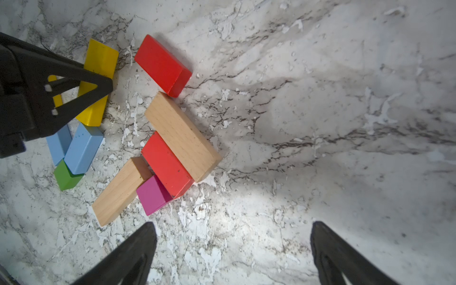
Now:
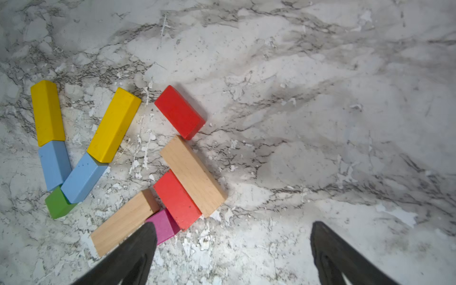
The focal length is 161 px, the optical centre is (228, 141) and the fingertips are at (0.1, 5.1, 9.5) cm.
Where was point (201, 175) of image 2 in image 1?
[188, 134]
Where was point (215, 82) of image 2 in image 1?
[200, 22]
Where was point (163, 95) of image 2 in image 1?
[142, 48]
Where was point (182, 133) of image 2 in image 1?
[166, 89]
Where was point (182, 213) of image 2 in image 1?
[171, 178]
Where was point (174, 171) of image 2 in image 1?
[160, 133]
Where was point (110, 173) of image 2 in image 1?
[105, 144]
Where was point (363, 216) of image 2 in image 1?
[406, 170]
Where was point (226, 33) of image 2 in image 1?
out of view
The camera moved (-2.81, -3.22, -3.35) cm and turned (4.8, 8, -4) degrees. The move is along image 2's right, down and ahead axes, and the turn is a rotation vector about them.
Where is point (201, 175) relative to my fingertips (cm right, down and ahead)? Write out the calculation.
In image 1: (188, 134)
Lens distortion: small
With the camera's turn undone = (188, 134) rotated by (-4.8, -8, 4) degrees = (163, 144)
Shift in x = 163 − 201 = -38 px
Pixels from centre = 163 − 228 = -65 px
Depth = (focal length × move right − pixels from centre × move ahead) / shift = (161 × (-2.81) − (-65) × (-3.35)) / (-38) = (-452.41 − 217.75) / (-38) = -670.16 / (-38) = 17.6 cm
Right of the camera ≈ -3.0 cm
Down from the camera ≈ 3.5 cm
From the fingertips = (right, down, depth) − fingertips = (-3.0, 3.5, 17.6) − (0.1, 5.1, 9.5) = (-3.1, -1.6, 8.1) cm
If I closed now, would that point be between the fingertips? no
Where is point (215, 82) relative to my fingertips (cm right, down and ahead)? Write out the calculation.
In image 1: (200, 22)
Lens distortion: small
With the camera's turn undone = (200, 22) rotated by (-4.8, -8, 4) degrees = (186, 36)
Shift in y = 36 − 82 = -46 px
Pixels from centre = 36 − 141 = -105 px
Depth = (focal length × move down − pixels from centre × move ahead) / shift = (161 × (-3.22) − (-105) × (-3.35)) / (-46) = (-518.42 − 351.75) / (-46) = -870.17 / (-46) = 18.9 cm
Right of the camera ≈ -1.6 cm
Down from the camera ≈ -6.5 cm
From the fingertips = (right, down, depth) − fingertips = (-1.6, -6.5, 18.9) − (0.1, 5.1, 9.5) = (-1.7, -11.6, 9.4) cm
If I closed now, would that point be between the fingertips? no
